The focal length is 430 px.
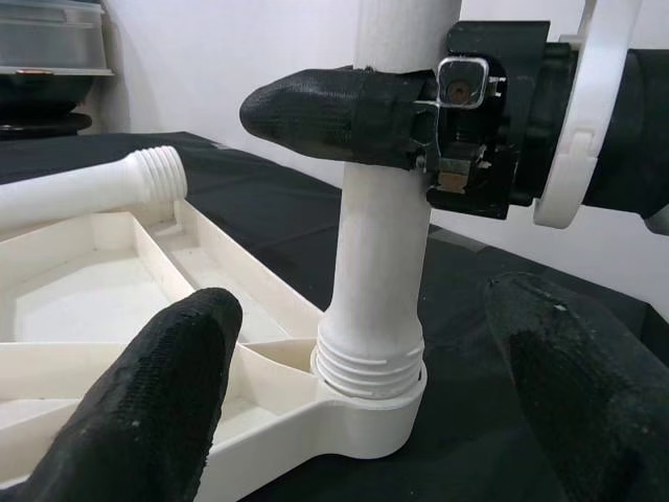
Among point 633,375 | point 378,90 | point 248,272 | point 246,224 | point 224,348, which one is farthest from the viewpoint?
point 246,224

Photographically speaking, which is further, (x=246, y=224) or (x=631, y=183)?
(x=246, y=224)

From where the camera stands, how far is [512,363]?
8.5 cm

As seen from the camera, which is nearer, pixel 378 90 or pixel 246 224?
pixel 378 90

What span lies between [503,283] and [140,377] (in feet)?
0.240

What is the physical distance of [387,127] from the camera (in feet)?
0.442

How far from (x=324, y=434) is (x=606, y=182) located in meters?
0.166

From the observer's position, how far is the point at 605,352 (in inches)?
2.56

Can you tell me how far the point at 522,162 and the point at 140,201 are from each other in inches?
13.01

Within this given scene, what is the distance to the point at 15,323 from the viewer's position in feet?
0.953

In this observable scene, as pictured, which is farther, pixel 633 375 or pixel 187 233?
pixel 187 233

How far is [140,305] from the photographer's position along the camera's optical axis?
1.063 feet

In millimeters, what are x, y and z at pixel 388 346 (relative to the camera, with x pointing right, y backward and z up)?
(24, -204, -46)

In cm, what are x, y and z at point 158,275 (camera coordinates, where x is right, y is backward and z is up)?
(-15.1, -35.2, -2.1)

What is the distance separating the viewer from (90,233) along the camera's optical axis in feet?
1.239

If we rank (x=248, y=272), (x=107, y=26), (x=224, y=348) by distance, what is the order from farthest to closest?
(x=107, y=26)
(x=248, y=272)
(x=224, y=348)

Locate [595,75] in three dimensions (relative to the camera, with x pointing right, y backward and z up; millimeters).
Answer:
(69, -114, 47)

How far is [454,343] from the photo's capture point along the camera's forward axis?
31.3cm

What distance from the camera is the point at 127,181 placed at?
0.360 meters

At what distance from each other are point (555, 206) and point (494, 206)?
0.059 ft

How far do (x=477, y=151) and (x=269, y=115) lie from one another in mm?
72

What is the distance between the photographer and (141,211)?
40.6 cm

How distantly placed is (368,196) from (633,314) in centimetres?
34.9
